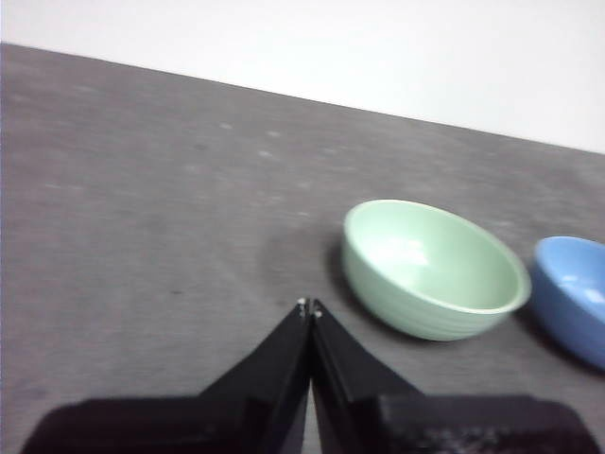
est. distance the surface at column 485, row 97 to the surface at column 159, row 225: 68.7 centimetres.
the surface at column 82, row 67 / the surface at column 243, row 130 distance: 26.1 centimetres.
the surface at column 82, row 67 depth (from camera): 61.6 centimetres.
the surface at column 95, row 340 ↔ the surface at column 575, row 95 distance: 92.1 centimetres.
